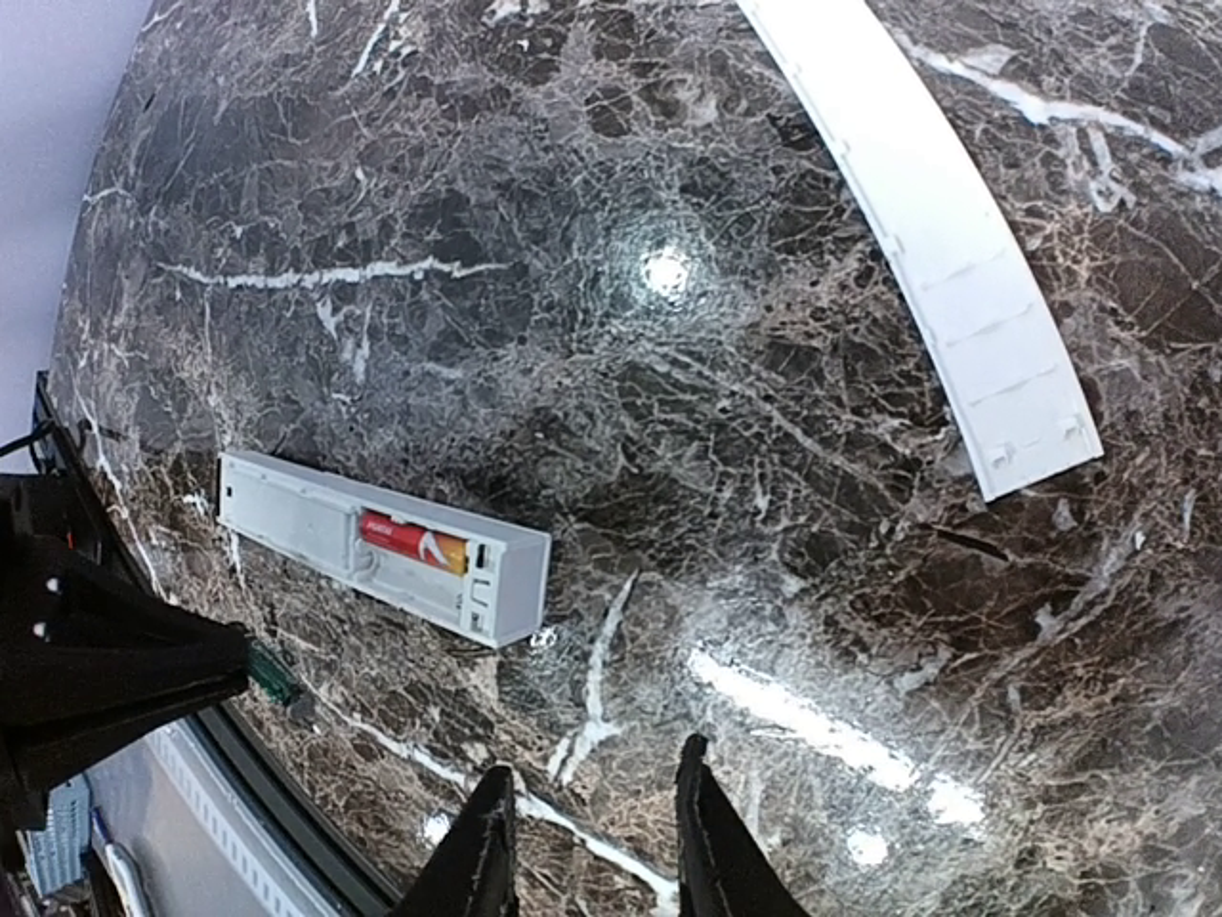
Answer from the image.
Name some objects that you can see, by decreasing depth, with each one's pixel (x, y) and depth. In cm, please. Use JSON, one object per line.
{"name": "red battery", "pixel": [440, 551], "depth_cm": 17.2}
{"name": "white plastic strip", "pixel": [1018, 404], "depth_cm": 11.8}

